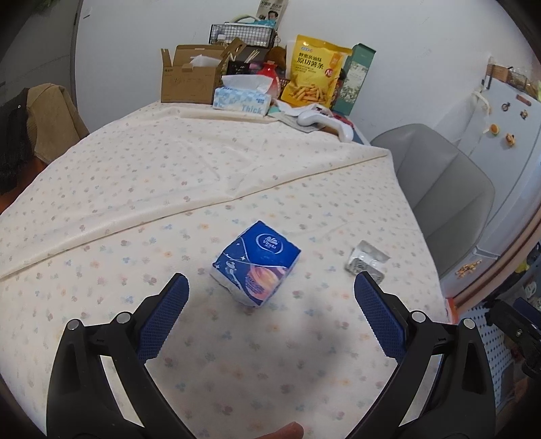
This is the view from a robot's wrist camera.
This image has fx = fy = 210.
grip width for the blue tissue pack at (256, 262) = 5.6 cm
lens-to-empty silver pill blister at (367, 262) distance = 20.1 cm
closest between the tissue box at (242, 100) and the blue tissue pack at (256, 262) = the blue tissue pack
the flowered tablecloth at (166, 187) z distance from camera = 23.9 cm
